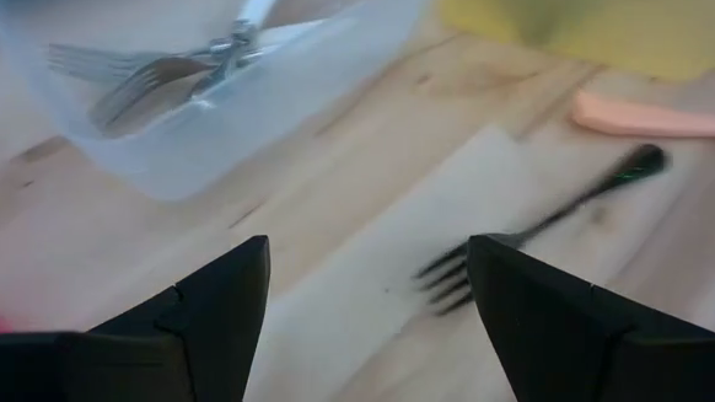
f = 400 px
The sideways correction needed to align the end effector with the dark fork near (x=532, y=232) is 0.09 meters right.
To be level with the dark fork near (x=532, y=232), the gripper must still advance 0.08 meters.
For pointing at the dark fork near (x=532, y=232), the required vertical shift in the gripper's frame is down.
